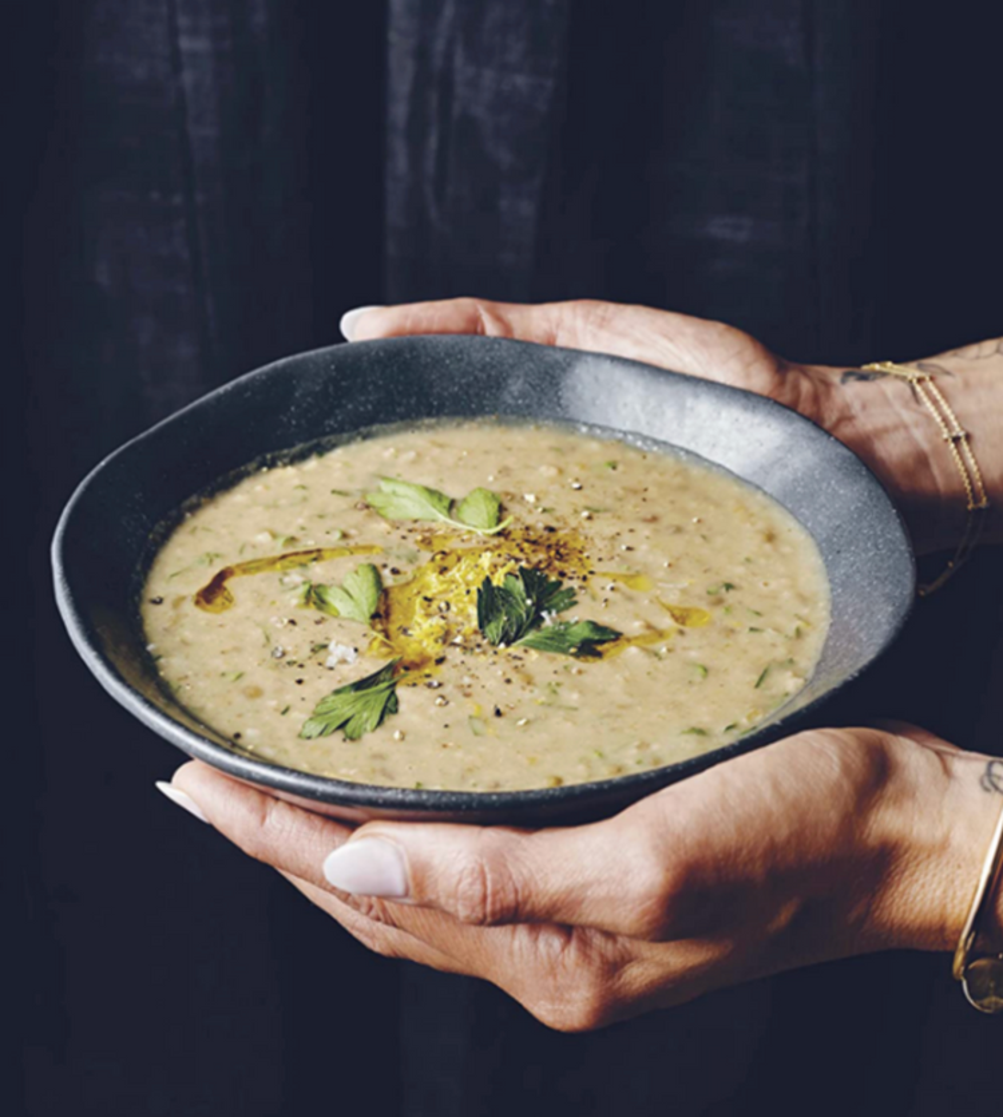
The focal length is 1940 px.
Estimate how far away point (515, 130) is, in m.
0.588
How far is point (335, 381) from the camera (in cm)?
54.0
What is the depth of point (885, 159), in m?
0.597
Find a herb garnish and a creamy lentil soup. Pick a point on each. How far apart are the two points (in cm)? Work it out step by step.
Herb garnish: at (439, 506), depth: about 50.9 cm
Creamy lentil soup: at (484, 610), depth: about 46.5 cm
Difference across the image: about 2.9 cm
Depth difference = 50.9 - 46.5 = 4.4 cm
Distance = sqrt(difference across the image^2 + depth difference^2) = sqrt(2.9^2 + 4.4^2) = 5.3 cm
